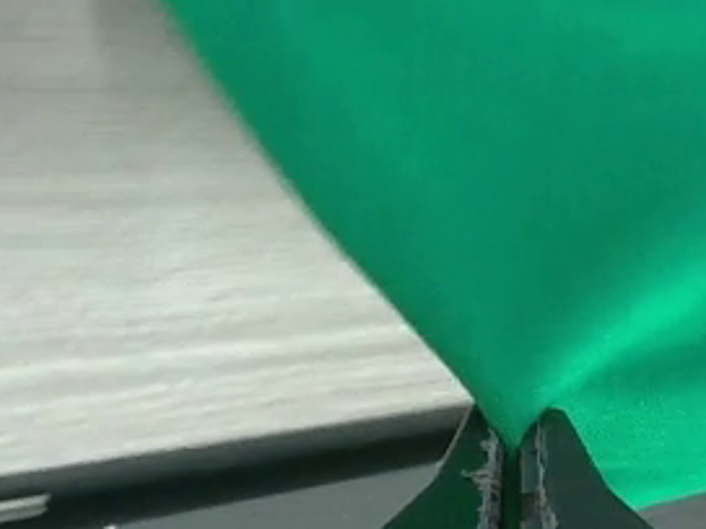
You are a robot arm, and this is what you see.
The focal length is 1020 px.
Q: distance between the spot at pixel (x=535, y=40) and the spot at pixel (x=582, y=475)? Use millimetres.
173 mm.

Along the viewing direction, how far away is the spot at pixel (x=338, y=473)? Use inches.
12.8 in.

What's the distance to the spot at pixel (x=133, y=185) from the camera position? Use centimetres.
27.1 cm.

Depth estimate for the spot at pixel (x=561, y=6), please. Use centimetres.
27.3 cm.

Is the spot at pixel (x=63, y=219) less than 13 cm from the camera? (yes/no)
No.

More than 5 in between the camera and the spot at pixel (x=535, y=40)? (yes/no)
Yes.

